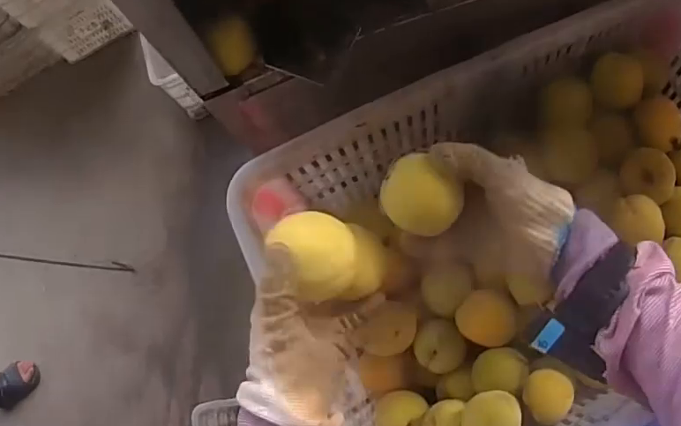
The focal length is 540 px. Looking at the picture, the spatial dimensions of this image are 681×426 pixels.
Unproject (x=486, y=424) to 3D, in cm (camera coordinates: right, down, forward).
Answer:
(14.2, 19.9, 47.7)

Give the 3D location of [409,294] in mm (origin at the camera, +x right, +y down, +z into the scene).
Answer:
(77, 90, 595)

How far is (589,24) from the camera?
0.482 metres

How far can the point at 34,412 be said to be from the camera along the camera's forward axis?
5.075 feet

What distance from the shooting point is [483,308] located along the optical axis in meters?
0.547

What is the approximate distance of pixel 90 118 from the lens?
1.800m

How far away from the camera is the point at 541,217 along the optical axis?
1.183 feet

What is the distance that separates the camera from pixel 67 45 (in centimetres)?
170.0

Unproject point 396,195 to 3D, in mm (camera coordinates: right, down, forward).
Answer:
(40, -13, 390)

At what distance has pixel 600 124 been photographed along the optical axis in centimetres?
52.4

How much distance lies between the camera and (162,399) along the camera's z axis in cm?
145.3

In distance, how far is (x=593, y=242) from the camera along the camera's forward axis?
348 millimetres
